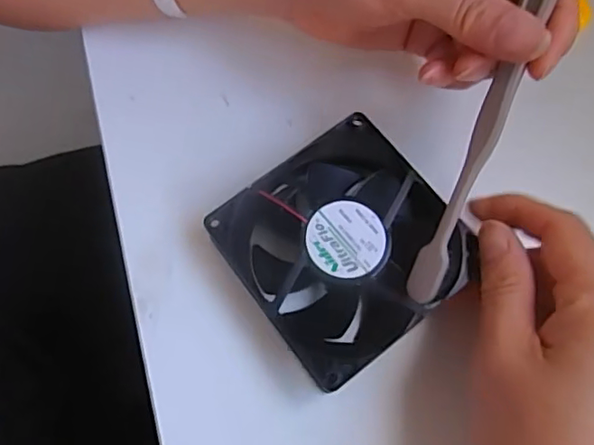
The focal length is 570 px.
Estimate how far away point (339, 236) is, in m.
0.242
